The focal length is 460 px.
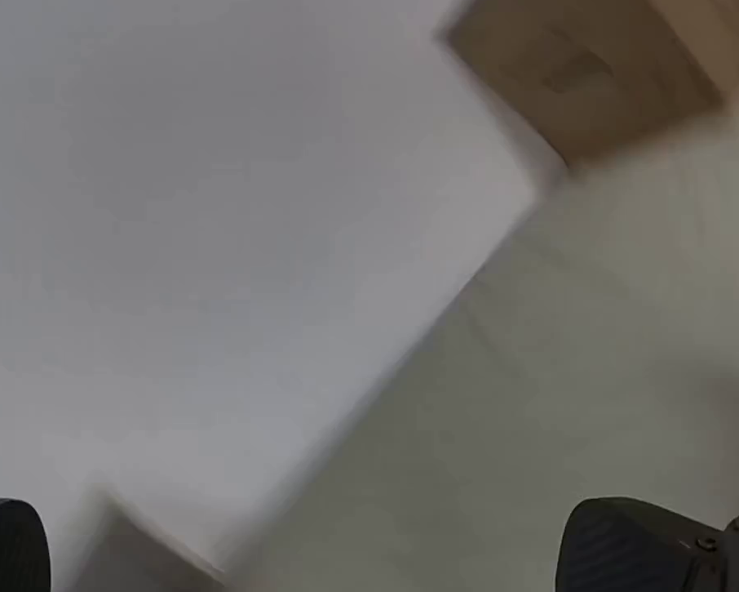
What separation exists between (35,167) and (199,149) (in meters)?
0.476

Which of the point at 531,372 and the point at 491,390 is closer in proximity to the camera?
the point at 531,372

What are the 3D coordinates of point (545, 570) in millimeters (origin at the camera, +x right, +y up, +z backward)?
(166, -246, -358)

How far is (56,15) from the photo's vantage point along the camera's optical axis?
2.984 feet

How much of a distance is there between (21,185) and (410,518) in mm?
1225

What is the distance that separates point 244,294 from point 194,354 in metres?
0.208

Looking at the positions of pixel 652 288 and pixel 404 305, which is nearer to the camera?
pixel 652 288

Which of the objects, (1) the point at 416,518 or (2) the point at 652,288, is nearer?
(2) the point at 652,288

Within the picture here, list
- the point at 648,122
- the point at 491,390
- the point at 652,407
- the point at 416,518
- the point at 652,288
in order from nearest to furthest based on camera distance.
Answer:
1. the point at 652,407
2. the point at 652,288
3. the point at 416,518
4. the point at 491,390
5. the point at 648,122

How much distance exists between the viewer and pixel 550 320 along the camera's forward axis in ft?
2.131

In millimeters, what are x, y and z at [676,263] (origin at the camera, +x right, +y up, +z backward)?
(373, 34, -485)

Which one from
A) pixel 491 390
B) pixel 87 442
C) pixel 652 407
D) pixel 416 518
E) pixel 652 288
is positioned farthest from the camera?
pixel 87 442

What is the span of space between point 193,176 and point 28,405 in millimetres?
838

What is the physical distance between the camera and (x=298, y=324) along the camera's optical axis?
3.722 feet

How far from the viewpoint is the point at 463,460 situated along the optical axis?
587 mm

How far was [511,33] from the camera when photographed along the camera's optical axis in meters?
0.954

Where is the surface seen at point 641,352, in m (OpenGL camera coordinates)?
(0.295, -0.062, -0.449)

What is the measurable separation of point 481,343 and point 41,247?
1111 millimetres

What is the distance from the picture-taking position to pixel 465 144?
1117 mm

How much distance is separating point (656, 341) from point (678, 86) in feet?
1.825

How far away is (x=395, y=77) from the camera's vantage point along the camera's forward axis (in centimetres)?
106.8

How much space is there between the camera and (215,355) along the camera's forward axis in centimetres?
112.2

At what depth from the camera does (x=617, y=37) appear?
0.706 meters
